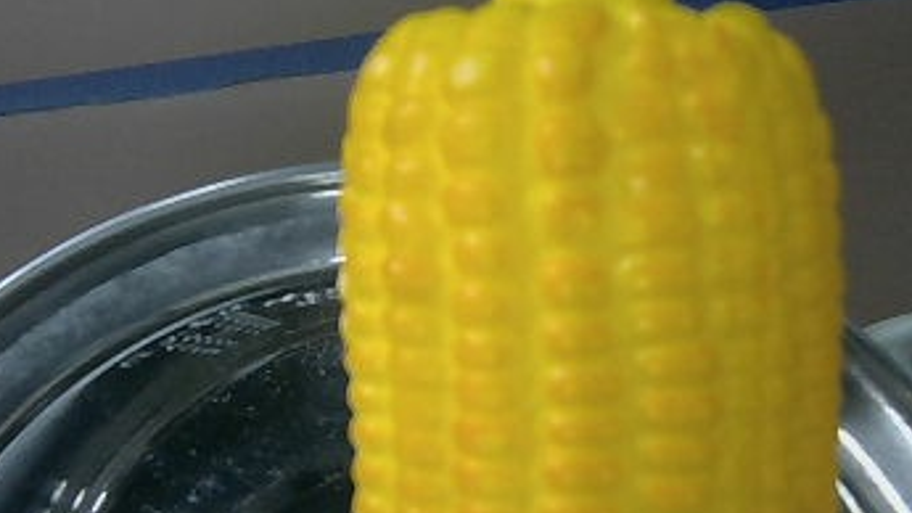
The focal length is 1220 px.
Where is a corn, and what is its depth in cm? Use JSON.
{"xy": [593, 278], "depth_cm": 10.3}
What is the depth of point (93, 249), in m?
0.208
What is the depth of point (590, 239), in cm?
10.3
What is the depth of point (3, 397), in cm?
21.6
